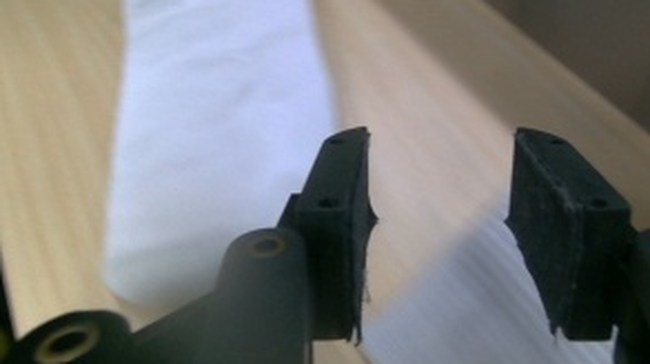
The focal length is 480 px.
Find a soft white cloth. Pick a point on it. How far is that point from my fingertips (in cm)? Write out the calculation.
Where the fingertips would meet: at (436, 165), depth ≈ 11.2 cm
Soft white cloth: at (227, 118), depth ≈ 18.2 cm
Ahead = object depth − fingertip depth = 18.2 − 11.2 = 7.0 cm
Right of the fingertips ≈ -7.3 cm
Down from the fingertips ≈ -1.3 cm
Straight-line distance = √(ahead² + right² + down²) = √(7.0² + (-7.3)² + (-1.3)²) = 10.2 cm
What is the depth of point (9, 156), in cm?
18.3
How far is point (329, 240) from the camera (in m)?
0.073
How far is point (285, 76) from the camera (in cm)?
18.9
